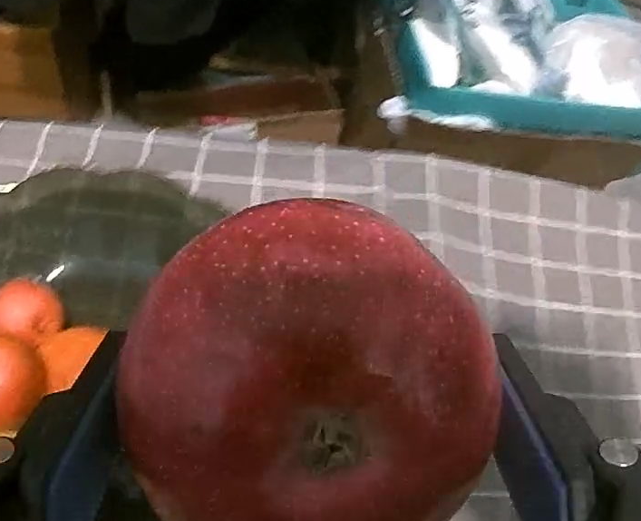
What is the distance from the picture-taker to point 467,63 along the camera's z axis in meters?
0.580

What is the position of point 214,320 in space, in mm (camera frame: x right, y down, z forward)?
(-15, 9, 77)

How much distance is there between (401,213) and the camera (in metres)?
0.362

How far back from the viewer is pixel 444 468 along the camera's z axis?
0.080 m

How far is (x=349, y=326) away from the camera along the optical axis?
0.254 feet

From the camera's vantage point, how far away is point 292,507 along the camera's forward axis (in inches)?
2.94

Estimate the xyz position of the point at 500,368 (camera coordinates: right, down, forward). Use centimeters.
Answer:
(3.3, 2.0, 9.8)

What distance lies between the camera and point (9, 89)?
747 mm

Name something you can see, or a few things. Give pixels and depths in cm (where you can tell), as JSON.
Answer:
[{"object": "grey checked tablecloth", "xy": [579, 307], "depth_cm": 36.3}, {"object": "big red apple", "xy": [307, 388], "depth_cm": 7.5}, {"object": "glass fruit plate", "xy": [33, 216]}]

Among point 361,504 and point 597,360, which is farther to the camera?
point 597,360

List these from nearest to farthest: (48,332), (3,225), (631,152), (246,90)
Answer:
(48,332)
(3,225)
(631,152)
(246,90)

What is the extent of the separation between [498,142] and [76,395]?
0.545 metres

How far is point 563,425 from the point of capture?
3.23 inches

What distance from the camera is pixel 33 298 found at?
28.0 centimetres

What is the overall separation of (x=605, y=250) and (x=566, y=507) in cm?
36.8

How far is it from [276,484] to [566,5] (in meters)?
0.813

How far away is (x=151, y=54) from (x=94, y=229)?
507 millimetres

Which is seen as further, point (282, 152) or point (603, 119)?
point (603, 119)
